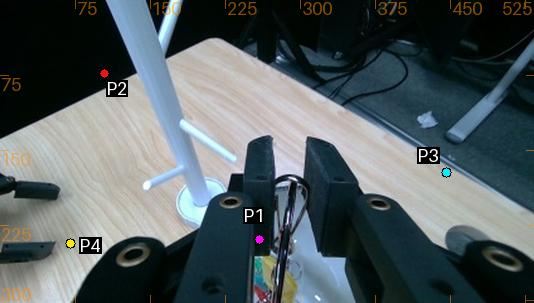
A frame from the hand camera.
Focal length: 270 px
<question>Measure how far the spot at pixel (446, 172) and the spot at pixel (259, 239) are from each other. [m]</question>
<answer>About 0.339 metres.</answer>
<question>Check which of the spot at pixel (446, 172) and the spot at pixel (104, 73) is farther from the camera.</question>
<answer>The spot at pixel (104, 73).</answer>
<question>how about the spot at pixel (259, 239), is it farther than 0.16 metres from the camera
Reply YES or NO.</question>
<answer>NO.</answer>
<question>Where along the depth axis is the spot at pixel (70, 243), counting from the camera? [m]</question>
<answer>About 0.300 metres.</answer>
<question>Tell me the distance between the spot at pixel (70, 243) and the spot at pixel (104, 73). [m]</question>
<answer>About 0.944 metres.</answer>
